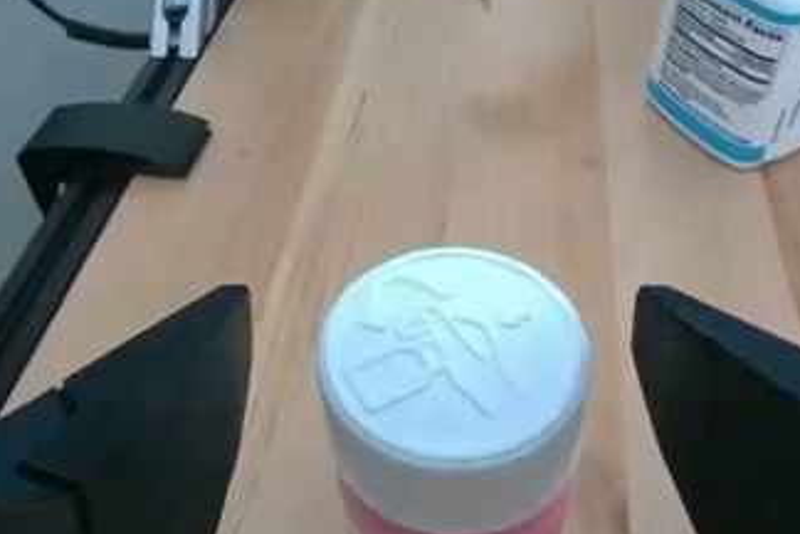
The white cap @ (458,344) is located 5 mm from the end effector's fingertips.
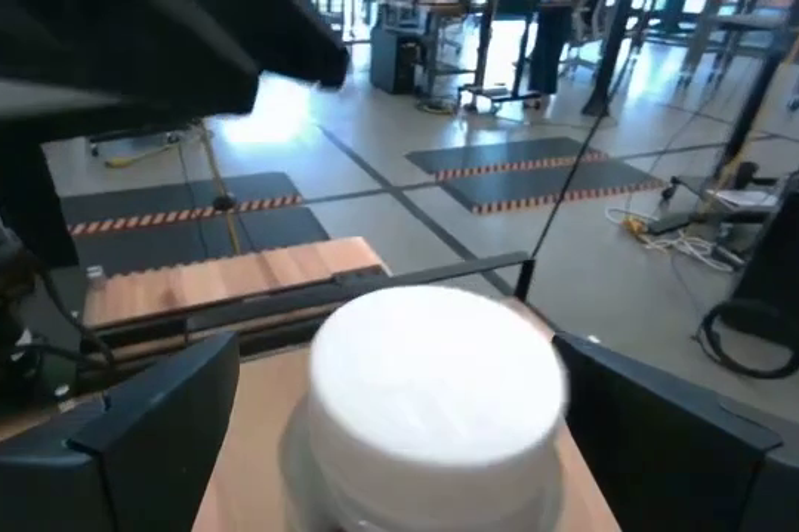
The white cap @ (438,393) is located 19 mm from the end effector's fingertips.
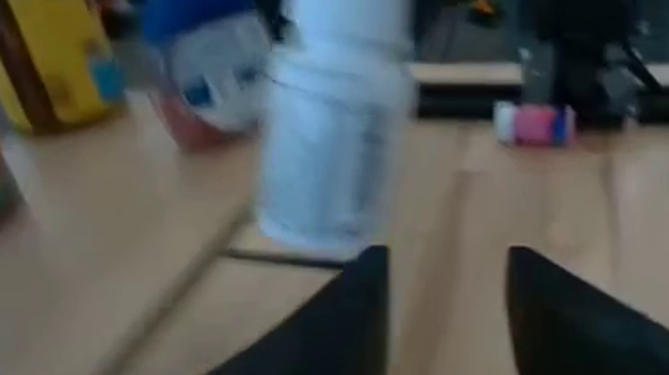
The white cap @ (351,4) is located 101 mm from the end effector's fingertips.
